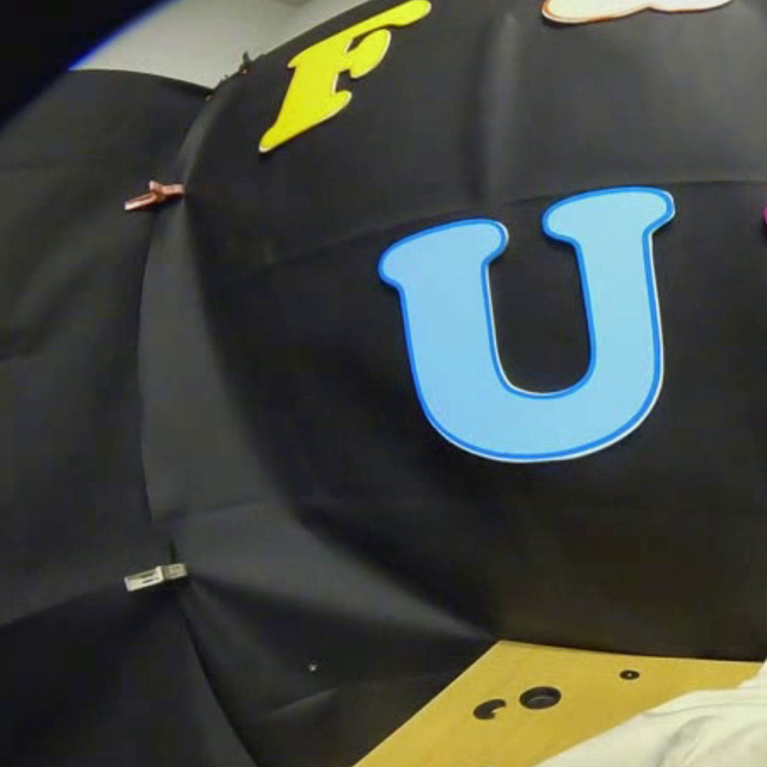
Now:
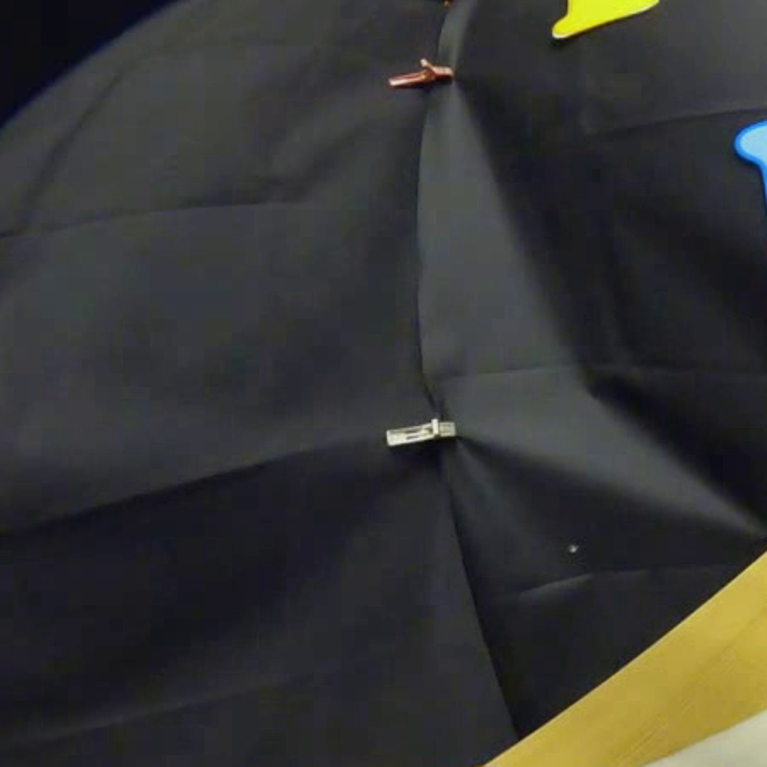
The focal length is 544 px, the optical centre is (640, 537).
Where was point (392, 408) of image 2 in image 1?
[128, 554]
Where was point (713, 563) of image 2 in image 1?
[438, 669]
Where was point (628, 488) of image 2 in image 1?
[340, 608]
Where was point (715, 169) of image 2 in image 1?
[365, 295]
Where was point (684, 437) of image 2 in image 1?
[379, 556]
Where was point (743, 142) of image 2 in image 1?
[386, 264]
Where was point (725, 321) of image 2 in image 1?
[388, 447]
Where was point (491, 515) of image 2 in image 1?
[230, 645]
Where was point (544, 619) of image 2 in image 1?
[298, 735]
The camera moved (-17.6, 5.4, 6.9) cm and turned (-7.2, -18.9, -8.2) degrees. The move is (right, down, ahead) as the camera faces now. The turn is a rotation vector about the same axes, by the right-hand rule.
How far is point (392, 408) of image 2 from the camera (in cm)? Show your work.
Match in image 1: (128, 554)
Lens distortion: too large to triangulate
Depth by eye ≈ 64.4 cm
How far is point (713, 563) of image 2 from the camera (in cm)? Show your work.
Match in image 1: (438, 669)
Lens distortion: too large to triangulate
Depth by eye ≈ 80.4 cm
